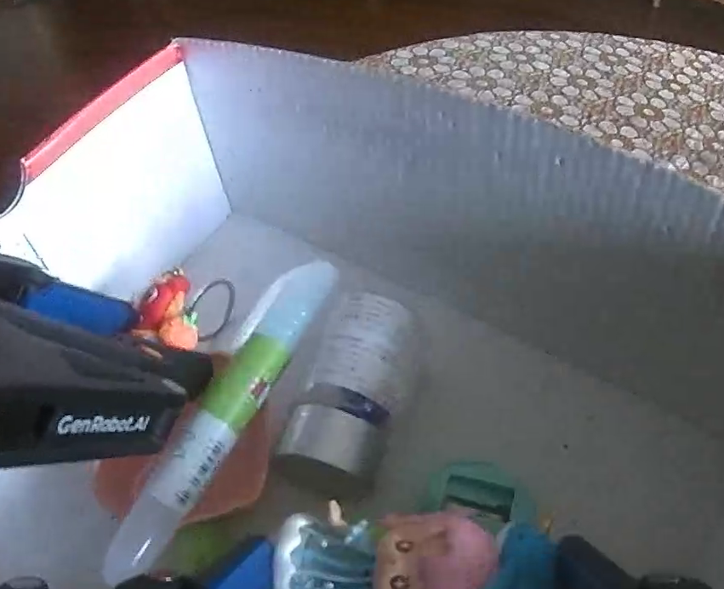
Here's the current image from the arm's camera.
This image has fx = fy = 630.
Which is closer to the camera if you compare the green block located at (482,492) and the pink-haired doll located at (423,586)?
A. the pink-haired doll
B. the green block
A.
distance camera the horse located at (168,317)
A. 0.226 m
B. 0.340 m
A.
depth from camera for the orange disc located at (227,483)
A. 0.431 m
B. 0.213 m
B.
